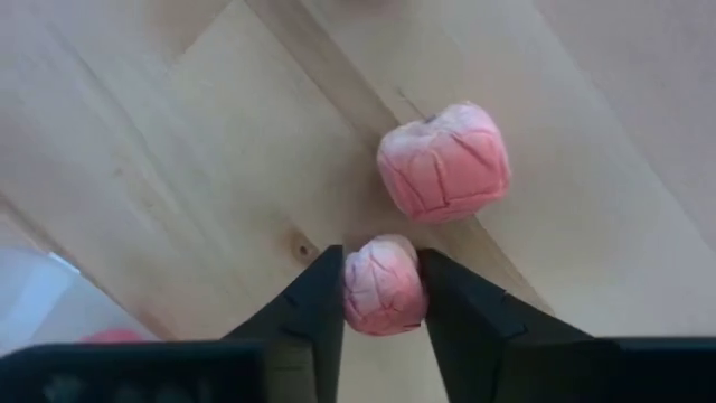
**Question:** How far away from the viewer does the small pink fruit at pixel x=383, y=284 sit, in centimetres? Round it.
**Answer:** 9 centimetres

**Question:** I want to know how far the spot at pixel x=41, y=47 is from the camera. I need it in centimetres. Round it.
**Answer:** 11 centimetres

**Question:** distance from camera to the spot at pixel x=120, y=175, in centimetres? Round it.
**Answer:** 12 centimetres

**Question:** What's the camera's distance to the spot at pixel x=340, y=225, in centimetres? Round it.
**Answer:** 12 centimetres

**Question:** between the spot at pixel x=487, y=179 and the spot at pixel x=338, y=53 which is further from camera
**Answer:** The spot at pixel x=338, y=53

